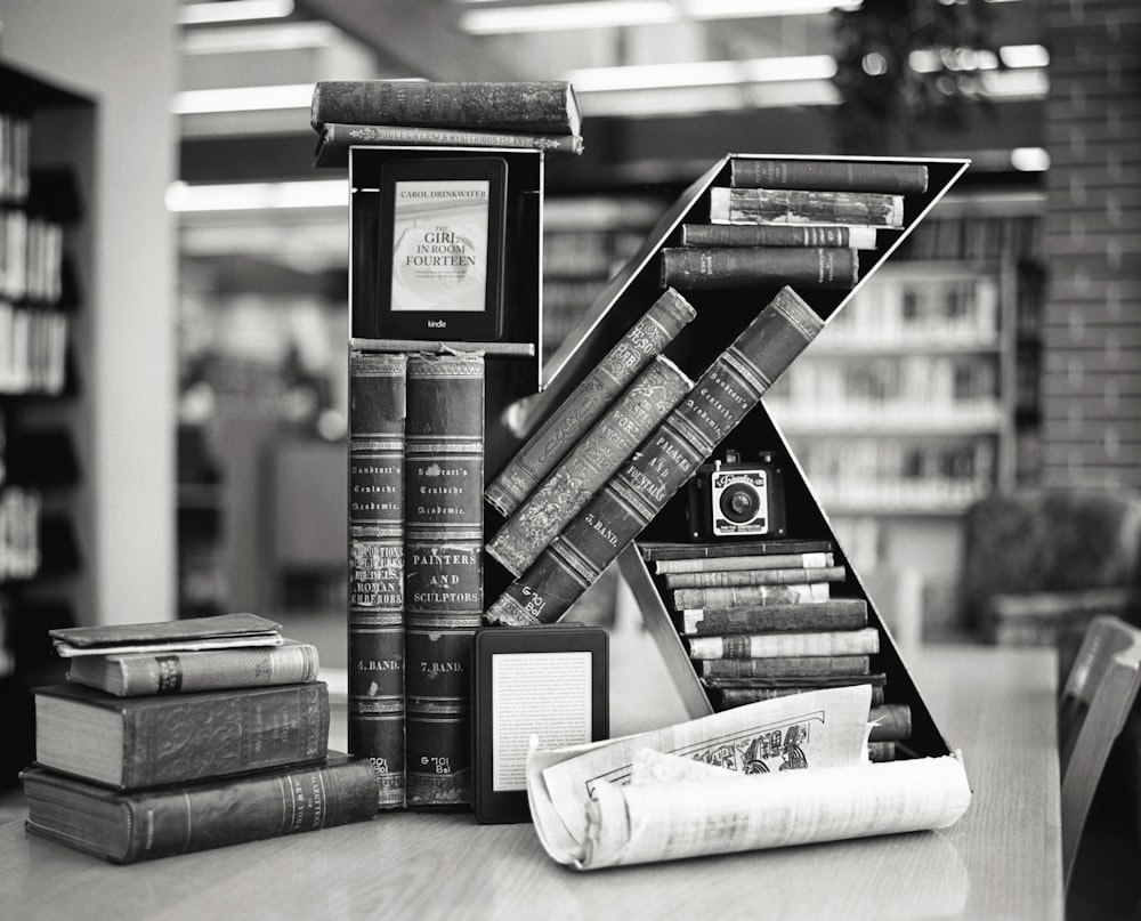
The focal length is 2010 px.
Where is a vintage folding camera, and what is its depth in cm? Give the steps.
Position in the image: (737, 499)
Edge pixels: (687, 509), (783, 489)
Size in the image = √((783 - 687)² + (509 - 489)²) = 98 px
Real size ≈ 9.1 cm
Distance from the camera = focal length × real size / size in the image = 2010 × 9.1 / 98 = 186.6 cm
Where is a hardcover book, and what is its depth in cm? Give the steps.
Position in the image: (379, 567)
Edge pixels: (375, 355), (382, 807)
Size in the image = √((382 - 375)² + (807 - 355)²) = 452 px
Real size ≈ 38.9 cm
Distance from the camera = focal length × real size / size in the image = 2010 × 38.9 / 452 = 173.0 cm
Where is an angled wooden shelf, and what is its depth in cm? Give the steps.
Position in the image: (757, 422)
Edge pixels: (702, 176), (912, 751)
Size in the image = √((912 - 702)² + (751 - 176)²) = 612 px
Real size ≈ 57.7 cm
Distance from the camera = focal length × real size / size in the image = 2010 × 57.7 / 612 = 189.5 cm
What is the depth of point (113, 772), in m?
1.567
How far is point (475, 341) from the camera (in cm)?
181.8
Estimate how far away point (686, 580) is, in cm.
182.3
